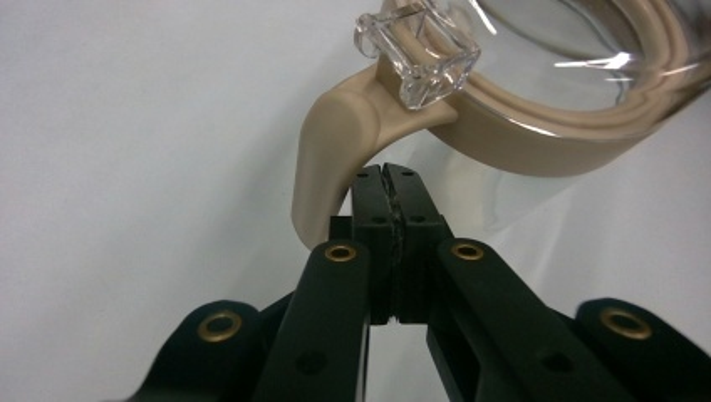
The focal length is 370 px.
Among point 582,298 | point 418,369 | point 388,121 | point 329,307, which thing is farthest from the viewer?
point 582,298

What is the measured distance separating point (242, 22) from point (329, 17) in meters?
0.049

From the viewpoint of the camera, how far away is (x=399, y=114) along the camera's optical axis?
0.090m

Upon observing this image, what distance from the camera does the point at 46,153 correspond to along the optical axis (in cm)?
15.3

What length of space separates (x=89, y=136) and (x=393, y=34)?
145mm

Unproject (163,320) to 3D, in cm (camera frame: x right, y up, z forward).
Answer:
(-7.1, -4.4, 13.4)

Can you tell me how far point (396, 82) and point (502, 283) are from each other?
2.07 inches

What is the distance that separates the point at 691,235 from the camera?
187 millimetres

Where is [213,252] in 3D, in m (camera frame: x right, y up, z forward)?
(-0.058, -0.021, 0.147)

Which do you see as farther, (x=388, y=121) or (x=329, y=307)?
(x=388, y=121)

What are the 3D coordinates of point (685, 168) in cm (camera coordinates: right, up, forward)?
(18.7, 1.9, 20.5)

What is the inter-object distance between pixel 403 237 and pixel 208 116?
0.420ft

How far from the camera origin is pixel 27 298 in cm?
13.0

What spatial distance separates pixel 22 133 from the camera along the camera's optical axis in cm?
15.5

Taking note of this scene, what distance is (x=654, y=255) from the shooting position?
0.585 feet

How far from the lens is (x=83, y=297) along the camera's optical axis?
5.24 inches

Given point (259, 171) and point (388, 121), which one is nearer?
point (388, 121)

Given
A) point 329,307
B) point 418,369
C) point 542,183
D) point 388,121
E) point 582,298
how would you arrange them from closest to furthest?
point 329,307 → point 388,121 → point 418,369 → point 582,298 → point 542,183

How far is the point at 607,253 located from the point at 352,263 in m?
0.160

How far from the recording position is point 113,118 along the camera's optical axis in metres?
0.164

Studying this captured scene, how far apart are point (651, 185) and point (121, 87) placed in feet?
0.907

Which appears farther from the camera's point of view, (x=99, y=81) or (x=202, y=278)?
(x=99, y=81)

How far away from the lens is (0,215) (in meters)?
0.140
